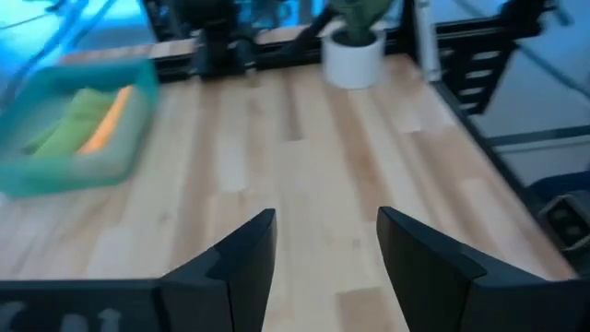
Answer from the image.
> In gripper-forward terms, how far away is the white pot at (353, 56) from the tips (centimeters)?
41.9 cm
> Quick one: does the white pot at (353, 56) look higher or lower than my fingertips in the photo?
higher
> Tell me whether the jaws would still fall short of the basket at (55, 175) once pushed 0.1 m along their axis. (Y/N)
Y
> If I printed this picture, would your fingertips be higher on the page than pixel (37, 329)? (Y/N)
Y
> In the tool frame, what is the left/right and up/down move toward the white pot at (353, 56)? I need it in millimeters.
79 mm to the right; 62 mm up
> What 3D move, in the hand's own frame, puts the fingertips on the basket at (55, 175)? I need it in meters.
0.319 m to the left; 0.081 m down; 0.253 m forward
